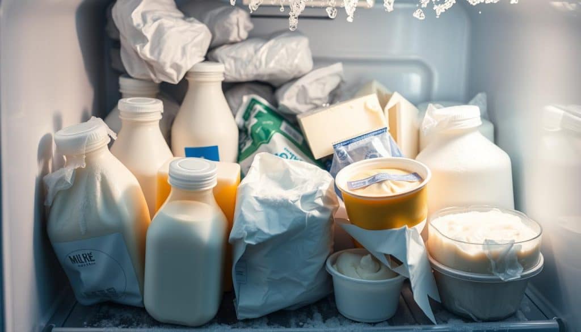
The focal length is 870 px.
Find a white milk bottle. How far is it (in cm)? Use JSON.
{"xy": [96, 217], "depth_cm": 107.8}
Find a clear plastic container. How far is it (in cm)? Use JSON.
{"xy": [476, 243], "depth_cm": 105.9}
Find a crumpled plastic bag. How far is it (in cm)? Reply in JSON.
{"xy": [282, 235], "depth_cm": 107.8}
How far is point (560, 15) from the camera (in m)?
1.115
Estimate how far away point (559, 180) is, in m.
1.128
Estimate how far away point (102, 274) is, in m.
1.103
